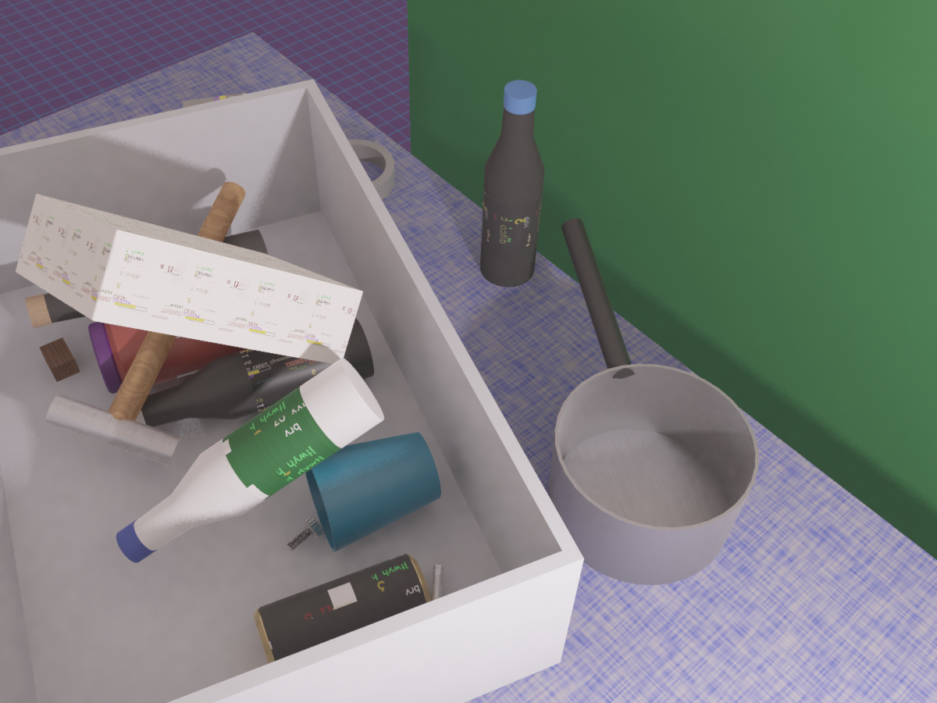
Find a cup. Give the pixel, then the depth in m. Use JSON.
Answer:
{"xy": [372, 486], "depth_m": 0.822}

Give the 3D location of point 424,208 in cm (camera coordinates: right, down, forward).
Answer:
(-5.1, -16.6, 116.2)

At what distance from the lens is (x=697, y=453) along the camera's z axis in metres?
0.939

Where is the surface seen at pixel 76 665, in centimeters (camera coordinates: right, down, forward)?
(-31.1, 24.9, 79.4)

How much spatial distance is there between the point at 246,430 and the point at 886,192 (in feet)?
2.363

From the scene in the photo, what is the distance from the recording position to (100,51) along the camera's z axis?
9.504 feet

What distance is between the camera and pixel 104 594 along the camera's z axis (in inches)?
32.85

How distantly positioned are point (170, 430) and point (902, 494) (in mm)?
905

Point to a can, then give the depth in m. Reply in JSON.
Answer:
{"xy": [340, 606], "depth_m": 0.776}

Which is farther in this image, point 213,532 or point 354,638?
point 213,532

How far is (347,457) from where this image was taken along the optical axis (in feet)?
2.726

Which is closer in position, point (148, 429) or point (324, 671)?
point (324, 671)

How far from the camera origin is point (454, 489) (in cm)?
91.0

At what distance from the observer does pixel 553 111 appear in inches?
56.30

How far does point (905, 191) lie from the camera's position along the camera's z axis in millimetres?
1050

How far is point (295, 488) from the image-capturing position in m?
0.906

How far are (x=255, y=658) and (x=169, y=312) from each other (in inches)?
11.34

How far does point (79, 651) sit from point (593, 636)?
41.6 cm

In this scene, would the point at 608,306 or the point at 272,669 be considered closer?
the point at 272,669
